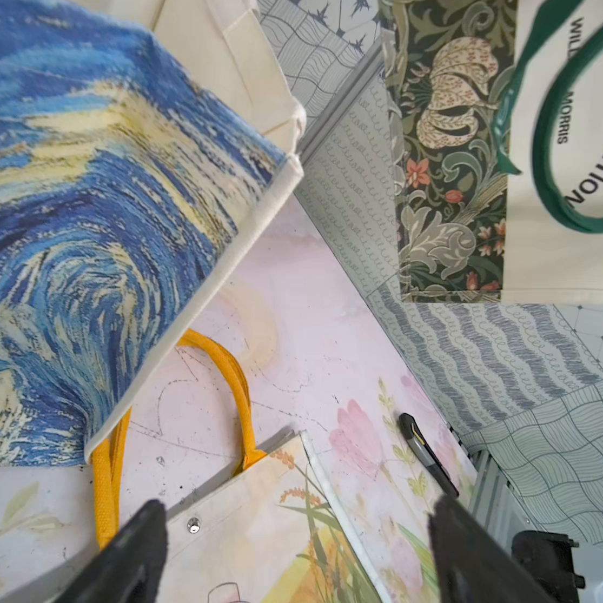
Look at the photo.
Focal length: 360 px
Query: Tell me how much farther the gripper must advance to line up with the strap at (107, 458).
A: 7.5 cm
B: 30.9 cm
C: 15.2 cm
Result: C
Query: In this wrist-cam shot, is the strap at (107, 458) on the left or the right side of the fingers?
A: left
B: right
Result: A
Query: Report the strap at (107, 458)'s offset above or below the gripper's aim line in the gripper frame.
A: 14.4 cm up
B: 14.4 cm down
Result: B
